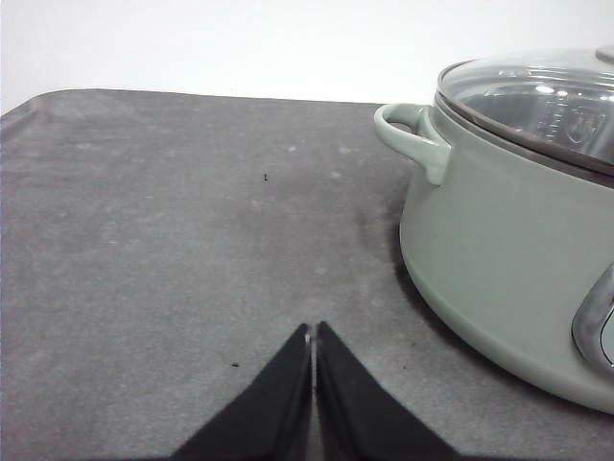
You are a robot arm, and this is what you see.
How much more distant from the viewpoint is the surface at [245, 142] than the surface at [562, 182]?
361 millimeters
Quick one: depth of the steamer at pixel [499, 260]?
221 millimeters
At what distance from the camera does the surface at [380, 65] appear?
696 millimeters
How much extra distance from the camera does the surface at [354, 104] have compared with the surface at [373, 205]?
283 millimeters
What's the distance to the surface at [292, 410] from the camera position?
73 millimeters
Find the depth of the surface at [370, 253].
364 millimeters
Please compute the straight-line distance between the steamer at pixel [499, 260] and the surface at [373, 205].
219 millimeters
